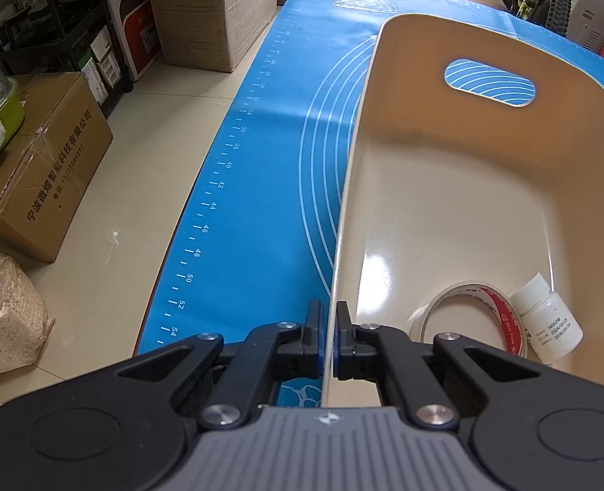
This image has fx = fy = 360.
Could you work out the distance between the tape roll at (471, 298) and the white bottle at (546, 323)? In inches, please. around 2.3 in
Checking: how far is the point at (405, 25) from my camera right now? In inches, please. around 8.2 in
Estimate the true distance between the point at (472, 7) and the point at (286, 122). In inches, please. around 15.5 in
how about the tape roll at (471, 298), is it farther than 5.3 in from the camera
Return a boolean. true
